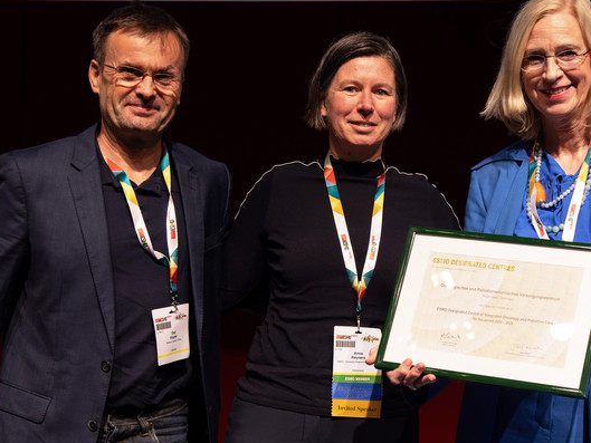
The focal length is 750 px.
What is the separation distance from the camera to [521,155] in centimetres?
203

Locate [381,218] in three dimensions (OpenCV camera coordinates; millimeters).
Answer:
(245, -10, 2141)

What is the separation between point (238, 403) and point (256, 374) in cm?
10

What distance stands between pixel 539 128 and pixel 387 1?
322cm

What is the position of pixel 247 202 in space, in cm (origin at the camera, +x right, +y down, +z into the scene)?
(-14, -6, 225)

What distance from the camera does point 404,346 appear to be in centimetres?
175

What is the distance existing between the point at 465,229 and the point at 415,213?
0.17 meters

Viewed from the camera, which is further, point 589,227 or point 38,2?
point 38,2

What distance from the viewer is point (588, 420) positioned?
5.65ft

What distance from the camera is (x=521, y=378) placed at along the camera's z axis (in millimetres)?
1620

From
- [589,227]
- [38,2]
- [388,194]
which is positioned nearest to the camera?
[589,227]

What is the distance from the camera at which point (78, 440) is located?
1823 mm

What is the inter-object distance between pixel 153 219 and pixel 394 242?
67cm

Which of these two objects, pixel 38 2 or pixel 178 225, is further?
pixel 38 2

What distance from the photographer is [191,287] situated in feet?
6.68

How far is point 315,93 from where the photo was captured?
7.53 feet

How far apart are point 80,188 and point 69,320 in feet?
1.08

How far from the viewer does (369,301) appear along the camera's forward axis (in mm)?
2057

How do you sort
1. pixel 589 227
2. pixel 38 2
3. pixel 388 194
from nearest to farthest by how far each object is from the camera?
pixel 589 227 < pixel 388 194 < pixel 38 2

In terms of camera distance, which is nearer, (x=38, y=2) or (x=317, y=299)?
(x=317, y=299)

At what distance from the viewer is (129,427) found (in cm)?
189

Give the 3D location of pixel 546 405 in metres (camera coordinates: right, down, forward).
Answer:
(0.60, 0.44, 1.79)

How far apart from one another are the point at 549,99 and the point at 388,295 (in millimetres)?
667
